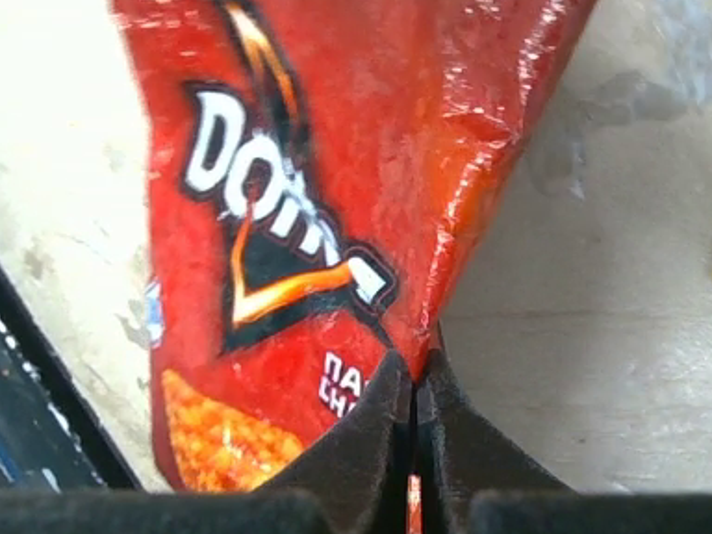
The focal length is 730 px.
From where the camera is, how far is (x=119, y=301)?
30.2 cm

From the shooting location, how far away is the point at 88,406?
338 mm

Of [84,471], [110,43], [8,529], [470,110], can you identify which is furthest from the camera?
[84,471]

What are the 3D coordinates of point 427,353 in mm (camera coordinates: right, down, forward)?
(13, 16, 134)

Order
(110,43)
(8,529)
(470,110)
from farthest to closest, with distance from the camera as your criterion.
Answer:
(110,43) > (470,110) > (8,529)

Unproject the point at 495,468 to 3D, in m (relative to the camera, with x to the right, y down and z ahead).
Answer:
(0.016, 0.024, 0.084)

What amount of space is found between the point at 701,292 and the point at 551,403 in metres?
0.054

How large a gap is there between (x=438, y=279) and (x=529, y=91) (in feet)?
0.115

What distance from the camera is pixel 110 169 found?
0.284 m

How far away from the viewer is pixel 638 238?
177 millimetres

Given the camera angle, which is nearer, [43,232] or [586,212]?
[586,212]

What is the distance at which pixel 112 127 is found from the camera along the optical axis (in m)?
0.276

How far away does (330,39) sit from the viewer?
0.522 ft

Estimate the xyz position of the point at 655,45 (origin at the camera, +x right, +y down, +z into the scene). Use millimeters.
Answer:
(69, -51, 163)

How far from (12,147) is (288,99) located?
0.190m

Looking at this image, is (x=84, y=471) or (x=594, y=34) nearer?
(x=594, y=34)

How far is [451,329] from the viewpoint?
0.216 m

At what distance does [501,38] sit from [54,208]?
24.4 cm

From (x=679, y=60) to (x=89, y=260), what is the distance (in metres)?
0.237

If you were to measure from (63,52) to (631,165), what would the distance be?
0.212m

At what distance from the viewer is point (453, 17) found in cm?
12.3

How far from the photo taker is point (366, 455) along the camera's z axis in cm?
9.0

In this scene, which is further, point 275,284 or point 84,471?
point 84,471
